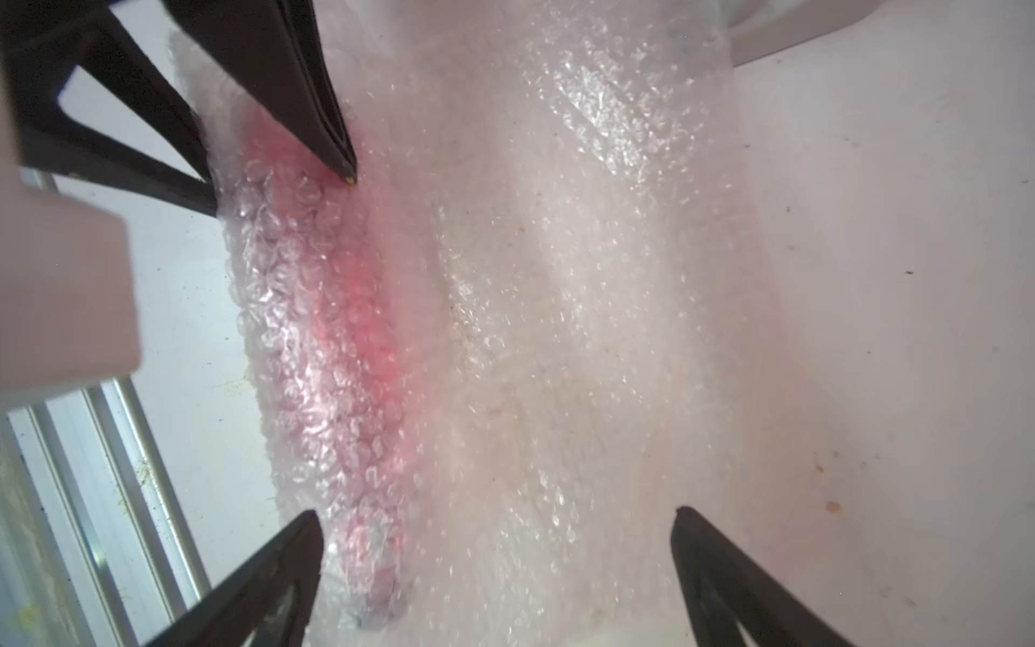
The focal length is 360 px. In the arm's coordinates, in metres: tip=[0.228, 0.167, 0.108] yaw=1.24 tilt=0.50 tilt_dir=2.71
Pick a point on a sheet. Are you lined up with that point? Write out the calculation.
Sheet: at (559, 291)
Where the gripper would land: (495, 430)
Error right in the picture ≈ 0.034 m
Error up in the picture ≈ 0.070 m
Picture right, in the arm's axes = (cos(yaw), sin(yaw)) = (cos(1.24), sin(1.24)) = (0.325, 0.946)
Picture up, in the arm's axes = (-sin(yaw), cos(yaw)) = (-0.946, 0.325)
Move = error right × picture right + error up × picture up = 0.034 × (0.325, 0.946) + 0.070 × (-0.946, 0.325) = (-0.055, 0.055) m
Target = tip + move = (0.228, 0.167) + (-0.055, 0.055) = (0.173, 0.222) m
Length of the move = √((-0.055)² + 0.055²) = 0.078 m
Lined up (within 0.02 m)? 0.078 ≥ 0.02, so no
